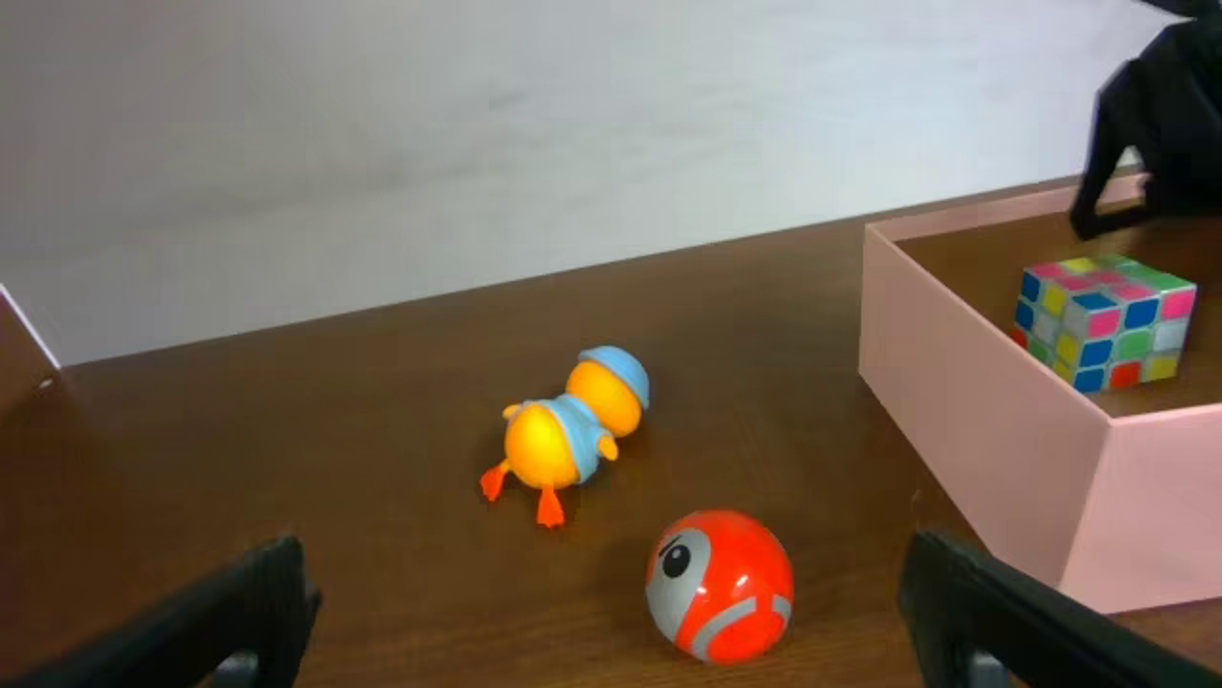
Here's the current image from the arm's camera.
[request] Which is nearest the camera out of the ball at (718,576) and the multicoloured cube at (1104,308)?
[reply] Pretty sure it's the ball.
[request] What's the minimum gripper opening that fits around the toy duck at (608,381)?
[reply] That'd be about 5.4 cm.
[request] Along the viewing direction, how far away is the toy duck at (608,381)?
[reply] Roughly 37.3 cm from the viewpoint.
